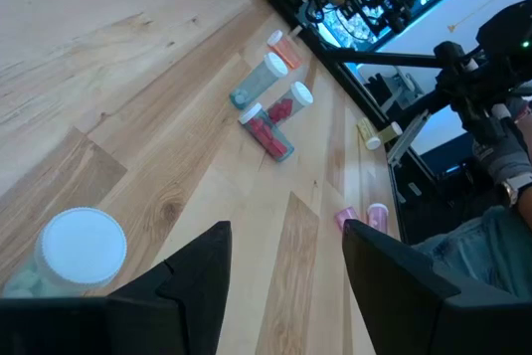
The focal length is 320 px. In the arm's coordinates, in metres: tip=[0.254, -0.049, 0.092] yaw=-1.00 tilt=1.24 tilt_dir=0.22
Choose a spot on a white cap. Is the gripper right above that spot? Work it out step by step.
White cap: pixel (275, 65)
Going straight down, the gripper lands at: (133, 314)
Offset right in the image ≈ 0.045 m
Offset up in the image ≈ 0.226 m
Image right, in the arm's axes = (cos(yaw), sin(yaw)) = (cos(-1.00), sin(-1.00)) = (0.540, -0.841)
Image up, in the arm's axes = (-sin(yaw), cos(yaw)) = (0.841, 0.540)
Move = offset right * image right + offset up * image up = 0.045 * (0.540, -0.841) + 0.226 * (0.841, 0.540) = (0.214, 0.084) m
Goal = tip + move = (0.254, -0.049) + (0.214, 0.084) = (0.468, 0.035) m
Distance to move = sqrt(0.214^2 + 0.084^2) = 0.230 m
Lined up (within 0.02 m)? 0.230 >= 0.02, so no
